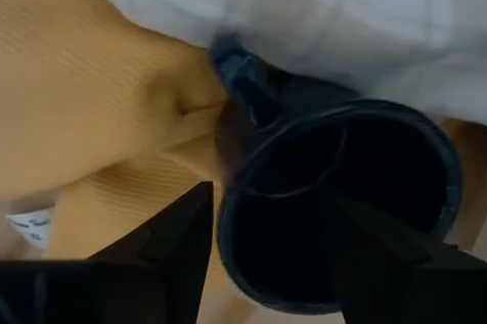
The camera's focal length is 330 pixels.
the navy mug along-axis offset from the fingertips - 3.4 inches
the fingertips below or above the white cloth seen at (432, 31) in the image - below
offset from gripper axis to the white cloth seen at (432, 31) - 2.8 inches right, 2.1 inches up
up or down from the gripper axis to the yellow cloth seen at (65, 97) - up
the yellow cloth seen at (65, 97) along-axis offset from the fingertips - 2.6 inches
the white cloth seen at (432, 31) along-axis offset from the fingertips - 2.0 inches
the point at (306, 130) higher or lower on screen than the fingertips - higher
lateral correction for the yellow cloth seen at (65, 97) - 3.8 inches left
